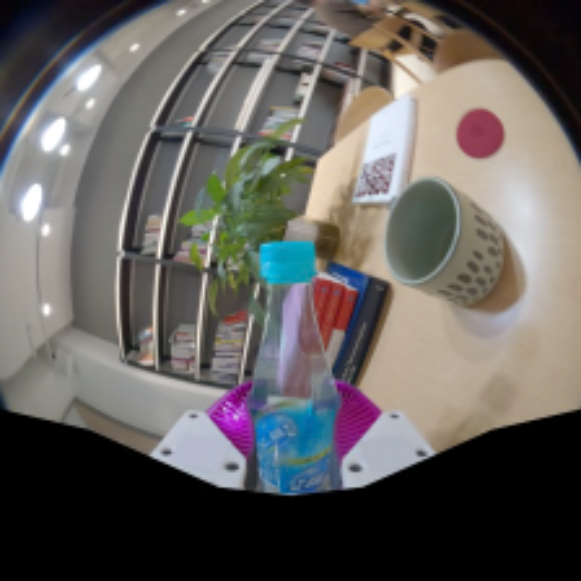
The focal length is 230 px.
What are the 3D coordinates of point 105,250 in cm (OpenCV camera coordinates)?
(-186.1, -39.4, 164.7)

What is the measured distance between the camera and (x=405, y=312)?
271 mm

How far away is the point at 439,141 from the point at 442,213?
15.0 cm

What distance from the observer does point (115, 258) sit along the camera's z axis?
1.696 m

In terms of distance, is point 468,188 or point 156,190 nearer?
point 468,188

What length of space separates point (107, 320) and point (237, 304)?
5.053ft

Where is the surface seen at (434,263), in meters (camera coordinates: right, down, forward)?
(0.153, -0.028, 0.207)

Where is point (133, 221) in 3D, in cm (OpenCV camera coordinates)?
(-138.1, -59.5, 155.7)

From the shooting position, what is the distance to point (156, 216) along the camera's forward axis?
1.551 meters

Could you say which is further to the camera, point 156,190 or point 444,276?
point 156,190

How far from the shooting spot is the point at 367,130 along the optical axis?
44.7 centimetres

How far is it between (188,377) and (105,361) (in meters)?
0.955

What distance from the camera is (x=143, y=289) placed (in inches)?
71.53

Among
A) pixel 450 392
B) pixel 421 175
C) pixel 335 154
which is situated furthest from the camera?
pixel 335 154

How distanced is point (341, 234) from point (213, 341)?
1.893 metres

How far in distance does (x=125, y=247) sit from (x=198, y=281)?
753mm

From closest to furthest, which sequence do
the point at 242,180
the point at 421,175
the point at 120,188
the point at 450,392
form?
the point at 450,392, the point at 421,175, the point at 242,180, the point at 120,188

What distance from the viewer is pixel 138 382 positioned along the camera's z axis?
5.522ft

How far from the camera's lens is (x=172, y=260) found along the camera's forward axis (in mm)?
1558

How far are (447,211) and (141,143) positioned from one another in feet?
7.964

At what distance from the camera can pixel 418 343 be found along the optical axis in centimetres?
23.5

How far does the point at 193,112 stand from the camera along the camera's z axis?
56.76 inches

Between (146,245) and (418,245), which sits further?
(146,245)
